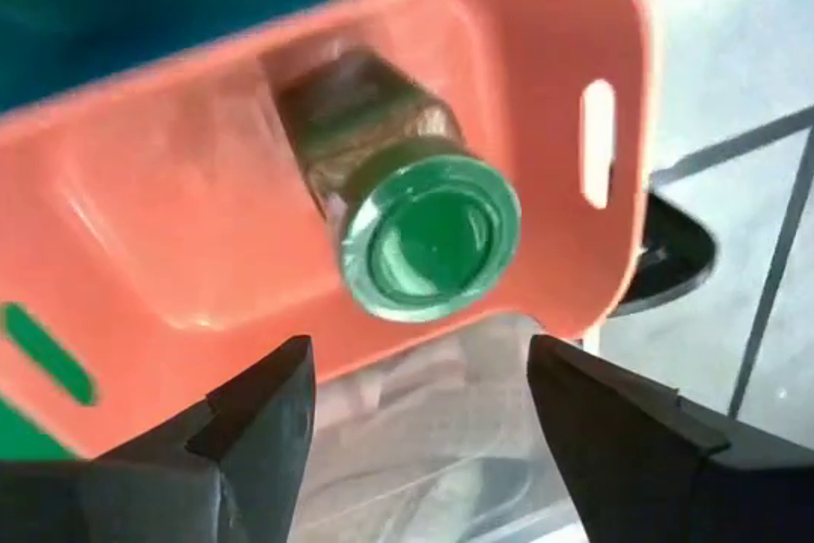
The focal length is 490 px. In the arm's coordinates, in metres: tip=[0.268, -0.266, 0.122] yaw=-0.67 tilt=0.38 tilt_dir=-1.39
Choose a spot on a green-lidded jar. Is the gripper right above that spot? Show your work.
Green-lidded jar: pixel (431, 240)
Spot straight below the gripper: (413, 322)
Offset right in the image ≈ 0.005 m
Offset up in the image ≈ 0.022 m
Image right, in the arm's axes = (cos(yaw), sin(yaw)) = (cos(-0.67), sin(-0.67)) = (0.784, -0.621)
Image up, in the arm's axes = (-sin(yaw), cos(yaw)) = (0.621, 0.784)
Move = offset right * image right + offset up * image up = 0.005 * (0.784, -0.621) + 0.022 * (0.621, 0.784) = (0.018, 0.014) m
Target = tip + move = (0.268, -0.266) + (0.018, 0.014) = (0.286, -0.252) m
Length of the move = sqrt(0.018^2 + 0.014^2) = 0.023 m
Lined up (within 0.02 m)? 0.023 >= 0.02, so no
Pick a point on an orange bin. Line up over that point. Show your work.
Orange bin: pixel (121, 227)
Spot straight below the gripper: (413, 322)
Offset right in the image ≈ -0.086 m
Offset up in the image ≈ -0.019 m (measured in the arm's xy plane; from this camera angle, the point appears above the landing spot)
Image right, in the arm's axes = (cos(yaw), sin(yaw)) = (cos(-0.67), sin(-0.67)) = (0.784, -0.621)
Image up, in the arm's axes = (-sin(yaw), cos(yaw)) = (0.621, 0.784)
Move = offset right * image right + offset up * image up = -0.086 * (0.784, -0.621) + (-0.019) * (0.621, 0.784) = (-0.079, 0.039) m
Target = tip + move = (0.268, -0.266) + (-0.079, 0.039) = (0.189, -0.227) m
Length of the move = sqrt((-0.079)^2 + 0.039^2) = 0.088 m
Lined up to begin with (within 0.02 m)? 0.088 >= 0.02, so no
